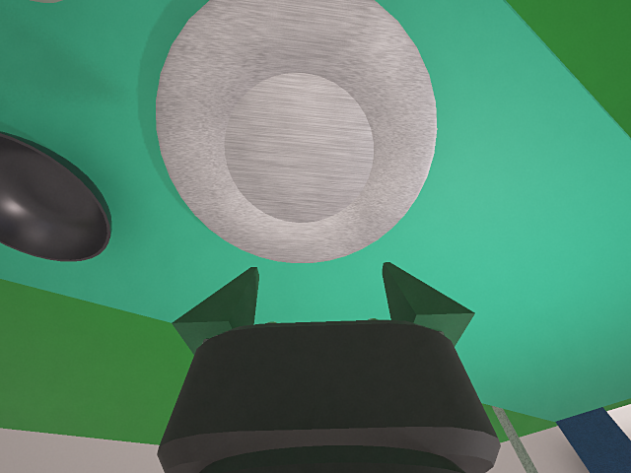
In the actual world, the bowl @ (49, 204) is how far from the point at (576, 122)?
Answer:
22.6 inches
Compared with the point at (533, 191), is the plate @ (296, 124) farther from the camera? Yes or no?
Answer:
no
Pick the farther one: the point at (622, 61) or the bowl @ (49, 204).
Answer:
the point at (622, 61)
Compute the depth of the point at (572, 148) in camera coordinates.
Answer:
10.0 inches
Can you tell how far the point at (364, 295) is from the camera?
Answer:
15.4 inches
